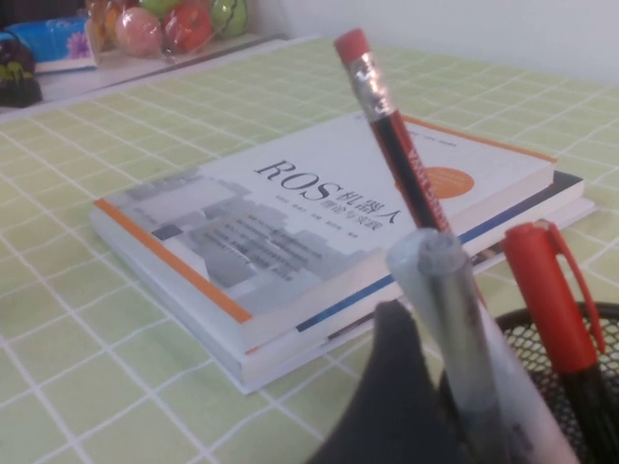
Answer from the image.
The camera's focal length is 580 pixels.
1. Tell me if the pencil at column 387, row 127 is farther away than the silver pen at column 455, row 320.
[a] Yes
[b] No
a
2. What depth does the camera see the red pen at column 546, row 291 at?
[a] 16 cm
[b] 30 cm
a
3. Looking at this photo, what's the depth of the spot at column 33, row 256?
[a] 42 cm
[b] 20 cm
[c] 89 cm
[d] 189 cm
a
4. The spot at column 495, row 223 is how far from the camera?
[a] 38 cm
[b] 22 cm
a
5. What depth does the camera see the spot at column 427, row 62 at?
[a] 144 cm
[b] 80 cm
b
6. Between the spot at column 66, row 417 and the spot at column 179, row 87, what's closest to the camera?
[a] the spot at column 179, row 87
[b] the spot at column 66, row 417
b
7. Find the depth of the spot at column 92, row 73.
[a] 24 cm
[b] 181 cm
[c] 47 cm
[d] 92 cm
d
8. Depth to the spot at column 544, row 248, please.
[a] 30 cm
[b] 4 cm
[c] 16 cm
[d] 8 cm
c
